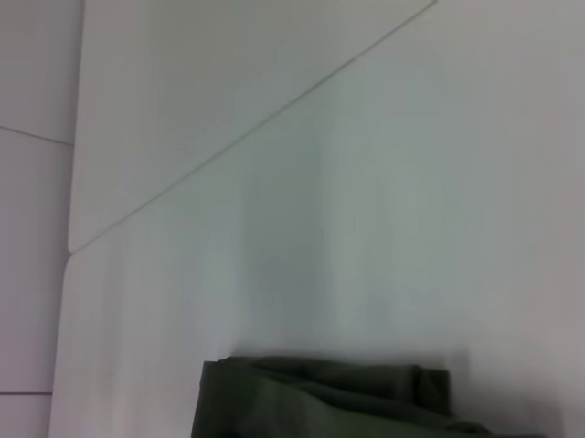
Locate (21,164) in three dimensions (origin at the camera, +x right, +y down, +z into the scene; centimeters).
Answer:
(-43.3, -8.7, 87.5)

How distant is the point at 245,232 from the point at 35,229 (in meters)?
0.527

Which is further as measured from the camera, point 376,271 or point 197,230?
point 197,230

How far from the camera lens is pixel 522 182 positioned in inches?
11.21

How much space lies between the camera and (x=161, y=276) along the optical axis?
58.7 cm

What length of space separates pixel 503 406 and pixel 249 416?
0.167m

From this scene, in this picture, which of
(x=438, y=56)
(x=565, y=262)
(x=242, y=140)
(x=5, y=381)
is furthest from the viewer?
(x=5, y=381)

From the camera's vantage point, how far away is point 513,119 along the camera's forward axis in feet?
0.970

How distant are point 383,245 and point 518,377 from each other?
4.47 inches

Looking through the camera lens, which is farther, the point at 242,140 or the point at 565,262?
the point at 242,140

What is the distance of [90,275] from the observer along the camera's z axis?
2.500 ft

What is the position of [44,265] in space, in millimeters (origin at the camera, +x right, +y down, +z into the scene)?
(-389, 70, 855)

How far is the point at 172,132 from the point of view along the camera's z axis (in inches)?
24.90

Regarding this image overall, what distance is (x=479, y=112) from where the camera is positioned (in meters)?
0.312

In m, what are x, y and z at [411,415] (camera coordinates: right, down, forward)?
(0.054, 0.093, 0.264)

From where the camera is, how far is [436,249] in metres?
0.317

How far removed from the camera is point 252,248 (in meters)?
0.461

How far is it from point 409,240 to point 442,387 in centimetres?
8.8

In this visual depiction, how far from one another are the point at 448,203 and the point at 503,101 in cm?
6.2

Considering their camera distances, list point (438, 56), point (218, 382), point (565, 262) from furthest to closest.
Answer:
point (218, 382) → point (438, 56) → point (565, 262)

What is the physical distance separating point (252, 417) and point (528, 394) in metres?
0.178

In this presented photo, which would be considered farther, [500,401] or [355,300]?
[355,300]

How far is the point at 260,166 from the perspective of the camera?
474 millimetres
